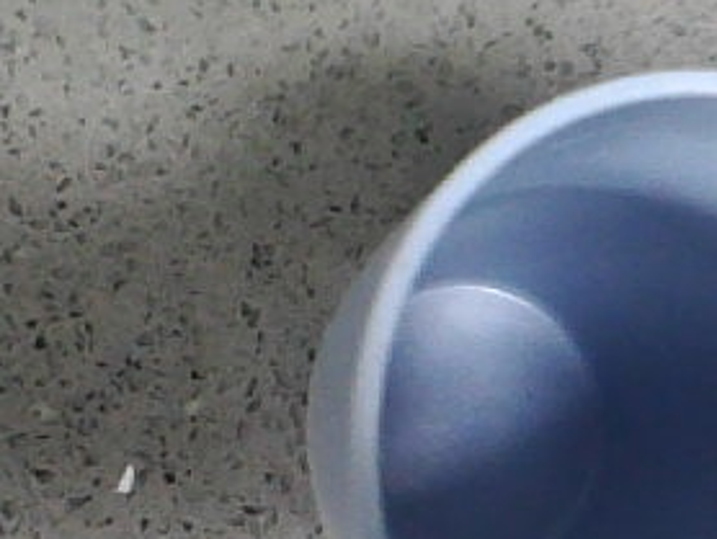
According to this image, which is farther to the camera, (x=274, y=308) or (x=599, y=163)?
(x=274, y=308)

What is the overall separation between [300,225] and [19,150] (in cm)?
5.3

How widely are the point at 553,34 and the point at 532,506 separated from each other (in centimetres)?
8.8

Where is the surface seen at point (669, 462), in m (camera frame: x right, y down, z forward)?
(0.051, 0.031, 0.220)

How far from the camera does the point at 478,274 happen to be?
0.774 feet

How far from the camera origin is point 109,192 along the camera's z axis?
0.749 ft

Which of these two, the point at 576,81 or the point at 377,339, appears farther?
the point at 576,81

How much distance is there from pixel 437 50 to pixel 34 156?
0.078m

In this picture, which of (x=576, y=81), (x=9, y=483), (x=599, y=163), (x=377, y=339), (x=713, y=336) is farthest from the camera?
(x=576, y=81)

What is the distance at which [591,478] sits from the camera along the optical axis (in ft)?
0.780

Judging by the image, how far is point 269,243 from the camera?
232 mm

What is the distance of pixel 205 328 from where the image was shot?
22.9cm

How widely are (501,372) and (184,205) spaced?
0.066 m

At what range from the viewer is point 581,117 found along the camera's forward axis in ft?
0.440

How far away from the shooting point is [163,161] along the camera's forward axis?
23.0 cm

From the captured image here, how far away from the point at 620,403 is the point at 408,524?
0.142 feet

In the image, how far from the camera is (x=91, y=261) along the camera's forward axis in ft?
0.743

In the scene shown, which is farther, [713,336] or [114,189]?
[114,189]

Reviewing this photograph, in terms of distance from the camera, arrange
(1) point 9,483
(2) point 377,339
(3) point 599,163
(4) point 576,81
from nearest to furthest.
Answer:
(2) point 377,339 < (3) point 599,163 < (1) point 9,483 < (4) point 576,81

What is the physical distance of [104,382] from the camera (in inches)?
8.87

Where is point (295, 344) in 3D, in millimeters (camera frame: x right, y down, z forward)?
(-11, 13, 232)

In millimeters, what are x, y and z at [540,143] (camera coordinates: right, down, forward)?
(20, -14, 137)

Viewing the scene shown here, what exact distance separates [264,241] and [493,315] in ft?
0.147
